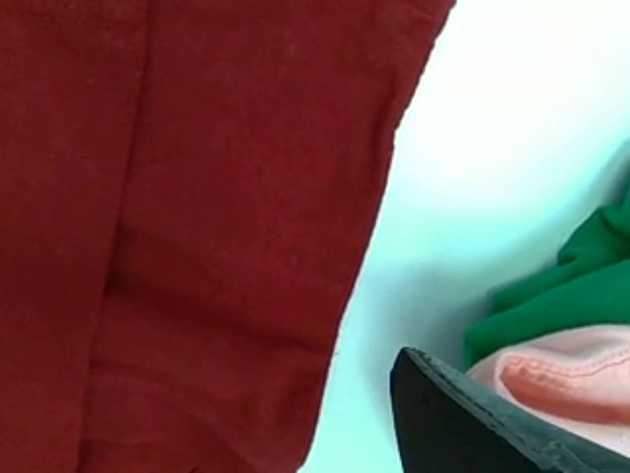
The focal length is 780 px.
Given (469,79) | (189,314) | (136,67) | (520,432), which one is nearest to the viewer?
(520,432)

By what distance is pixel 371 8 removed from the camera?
22.2 centimetres

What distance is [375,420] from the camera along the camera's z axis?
0.901 ft

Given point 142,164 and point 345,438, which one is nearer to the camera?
point 142,164

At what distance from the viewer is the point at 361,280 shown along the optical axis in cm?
25.9

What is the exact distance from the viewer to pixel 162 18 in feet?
0.689

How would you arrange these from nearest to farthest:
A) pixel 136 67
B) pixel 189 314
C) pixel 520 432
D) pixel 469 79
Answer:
pixel 520 432 < pixel 136 67 < pixel 189 314 < pixel 469 79

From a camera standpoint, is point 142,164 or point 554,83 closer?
point 142,164

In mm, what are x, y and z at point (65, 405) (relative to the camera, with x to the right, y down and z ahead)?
(-73, 50, 221)

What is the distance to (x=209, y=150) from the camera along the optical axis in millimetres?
223

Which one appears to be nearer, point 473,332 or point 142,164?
point 142,164

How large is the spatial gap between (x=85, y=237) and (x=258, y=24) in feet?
0.250

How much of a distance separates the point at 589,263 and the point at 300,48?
0.392 ft

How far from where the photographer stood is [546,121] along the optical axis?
0.872 ft

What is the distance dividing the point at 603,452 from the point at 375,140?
15.0 cm

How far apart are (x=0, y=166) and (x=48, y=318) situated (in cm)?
4.5

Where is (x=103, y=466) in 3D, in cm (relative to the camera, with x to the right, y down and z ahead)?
(-6.6, 7.2, 23.6)

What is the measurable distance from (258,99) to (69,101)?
0.053 metres

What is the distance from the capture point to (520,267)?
0.277 meters

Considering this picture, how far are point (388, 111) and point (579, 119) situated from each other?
7.3cm

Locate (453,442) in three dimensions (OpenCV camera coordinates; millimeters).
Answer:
(20, 30, 117)

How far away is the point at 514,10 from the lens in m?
0.251

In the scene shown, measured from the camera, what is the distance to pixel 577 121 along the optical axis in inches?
10.62
